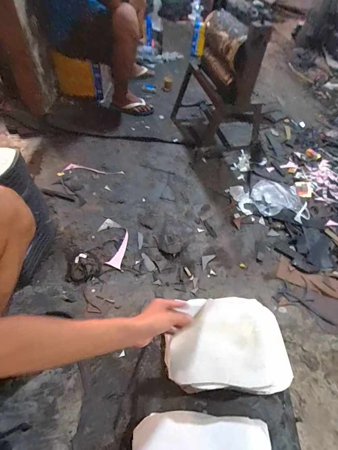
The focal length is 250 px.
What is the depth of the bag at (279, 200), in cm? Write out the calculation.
Opposite edges: (250, 199), (309, 212)
Real span ~ 24.7 cm
Span in pixels = sqrt((309 - 250)**2 + (212 - 199)**2) = 60 px
Distance from the camera = focal length * real span / span in pixels = 250 * 24.7 / 60 = 102.9 cm
